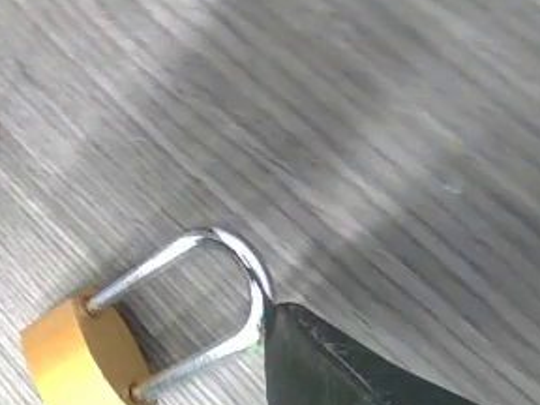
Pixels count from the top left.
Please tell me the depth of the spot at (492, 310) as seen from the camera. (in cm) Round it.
Approx. 15 centimetres
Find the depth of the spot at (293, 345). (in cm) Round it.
Approx. 13 centimetres
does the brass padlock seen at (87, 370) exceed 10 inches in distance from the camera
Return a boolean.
False
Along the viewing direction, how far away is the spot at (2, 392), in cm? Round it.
Approx. 21 centimetres
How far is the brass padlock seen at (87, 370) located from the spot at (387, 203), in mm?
Approx. 69 millimetres
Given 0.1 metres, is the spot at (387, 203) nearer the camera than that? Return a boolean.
False
